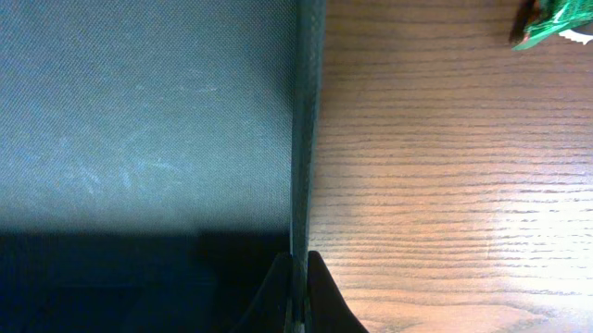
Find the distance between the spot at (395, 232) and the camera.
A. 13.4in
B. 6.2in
B
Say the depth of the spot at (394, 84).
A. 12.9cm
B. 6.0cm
A
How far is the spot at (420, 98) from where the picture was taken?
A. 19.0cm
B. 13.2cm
B
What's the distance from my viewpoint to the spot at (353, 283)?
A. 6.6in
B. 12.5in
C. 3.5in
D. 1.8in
A
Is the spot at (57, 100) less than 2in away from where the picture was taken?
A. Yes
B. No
B
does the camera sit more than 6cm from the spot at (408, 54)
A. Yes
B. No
A
